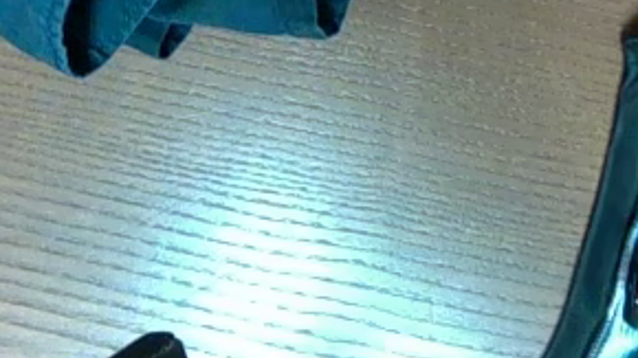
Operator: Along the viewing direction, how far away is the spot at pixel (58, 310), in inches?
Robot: It's about 10.8 in away.
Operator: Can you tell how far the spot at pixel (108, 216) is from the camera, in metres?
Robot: Approximately 0.264 m.
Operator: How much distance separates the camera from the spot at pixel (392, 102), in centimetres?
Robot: Estimated at 24.9 cm.
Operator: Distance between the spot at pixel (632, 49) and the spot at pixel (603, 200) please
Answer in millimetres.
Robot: 56 mm or so.
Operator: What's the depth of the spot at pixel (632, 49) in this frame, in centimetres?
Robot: 23.6 cm from the camera.
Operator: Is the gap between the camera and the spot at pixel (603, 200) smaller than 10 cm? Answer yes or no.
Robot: no
